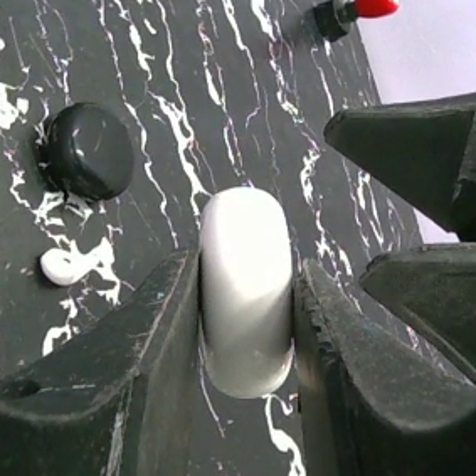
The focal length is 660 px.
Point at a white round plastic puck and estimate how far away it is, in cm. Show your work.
Location: (244, 269)
Edge pixels: (246, 187), (246, 397)
Size in pixels = 397 - 187 = 210 px
True size ≈ 4.6 cm
Distance = focal length × true size / size in pixels = 660 × 4.6 / 210 = 14.5 cm
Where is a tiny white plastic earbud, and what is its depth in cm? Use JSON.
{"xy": [63, 269], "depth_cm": 29.3}
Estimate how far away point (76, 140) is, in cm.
30.7
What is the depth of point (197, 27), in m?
0.46
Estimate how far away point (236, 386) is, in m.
0.14
